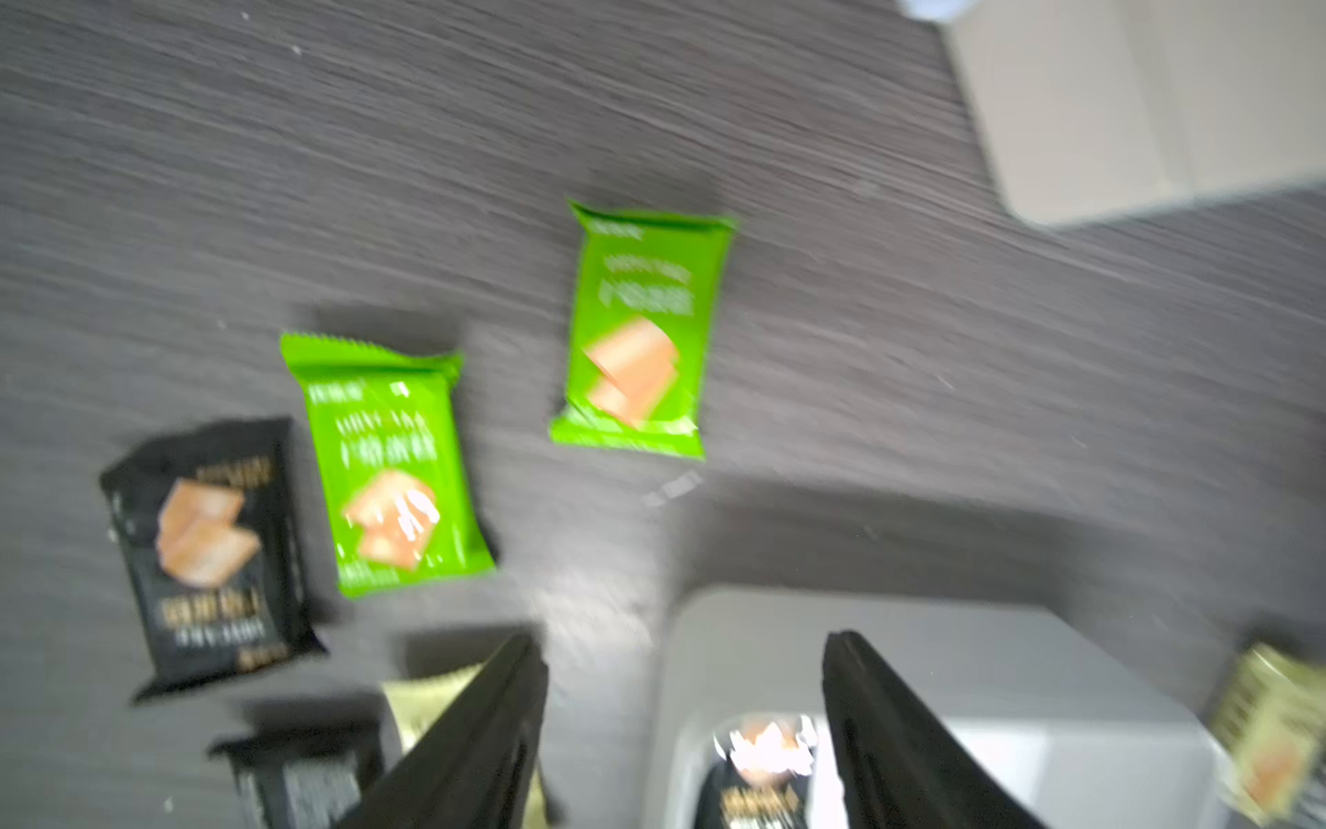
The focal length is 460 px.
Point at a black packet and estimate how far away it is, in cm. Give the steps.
Pixel: (195, 490)
Opposite edges: (192, 432), (229, 676)
Size in pixels = √((229 − 192)² + (676 − 432)²) = 247 px
Physical size ≈ 7.6 cm
Depth = focal length × physical size ÷ size in pixels = 460 × 7.6 ÷ 247 = 14.2 cm
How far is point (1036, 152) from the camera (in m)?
0.147
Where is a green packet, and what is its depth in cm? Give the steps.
Pixel: (407, 537)
Opposite edges: (370, 345), (417, 583)
Size in pixels = √((417 − 370)² + (583 − 345)²) = 243 px
Physical size ≈ 7.6 cm
Depth = focal length × physical size ÷ size in pixels = 460 × 7.6 ÷ 243 = 14.4 cm
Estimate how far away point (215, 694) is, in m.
0.170
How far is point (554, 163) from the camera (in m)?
0.151
